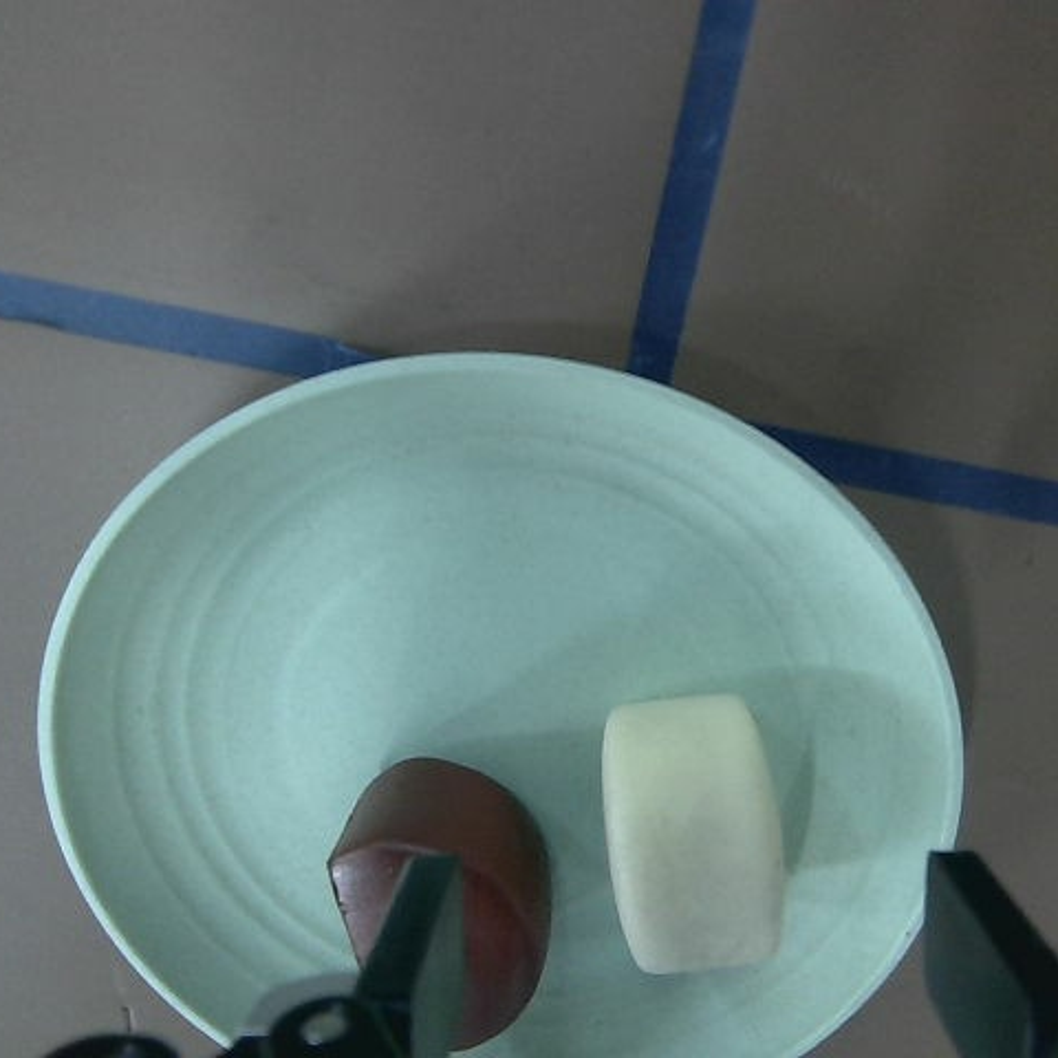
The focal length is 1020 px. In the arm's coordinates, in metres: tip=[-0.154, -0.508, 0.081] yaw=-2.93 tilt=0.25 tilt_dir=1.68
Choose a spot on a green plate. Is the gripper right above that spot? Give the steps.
Green plate: pixel (455, 552)
Spot straight below the gripper: (672, 665)
Error right in the picture ≈ -0.048 m
Error up in the picture ≈ 0.028 m
Picture right, in the arm's axes = (cos(yaw), sin(yaw)) = (cos(-2.93), sin(-2.93)) = (-0.978, -0.210)
Picture up, in the arm's axes = (-sin(yaw), cos(yaw)) = (0.210, -0.978)
Move = error right × picture right + error up × picture up = -0.048 × (-0.978, -0.210) + 0.028 × (0.210, -0.978) = (0.053, -0.017) m
New position = tip + move = (-0.154, -0.508) + (0.053, -0.017) = (-0.101, -0.525) m
Distance to move = √(0.053² + (-0.017)²) = 0.056 m
Lined up (within 0.02 m)? 0.056 ≥ 0.02, so no
